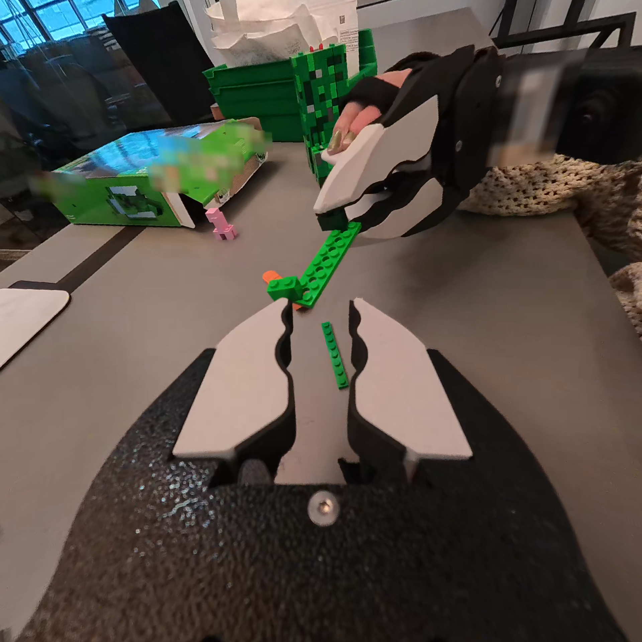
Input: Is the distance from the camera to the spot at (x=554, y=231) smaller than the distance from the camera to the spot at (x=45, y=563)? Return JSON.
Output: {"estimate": false}
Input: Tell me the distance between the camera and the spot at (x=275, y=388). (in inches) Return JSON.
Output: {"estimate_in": 3.1}
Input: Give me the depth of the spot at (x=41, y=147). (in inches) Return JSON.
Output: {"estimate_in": 98.7}
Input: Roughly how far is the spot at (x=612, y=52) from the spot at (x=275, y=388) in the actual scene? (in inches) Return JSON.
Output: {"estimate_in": 8.8}
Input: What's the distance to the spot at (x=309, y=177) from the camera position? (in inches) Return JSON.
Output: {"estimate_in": 17.7}
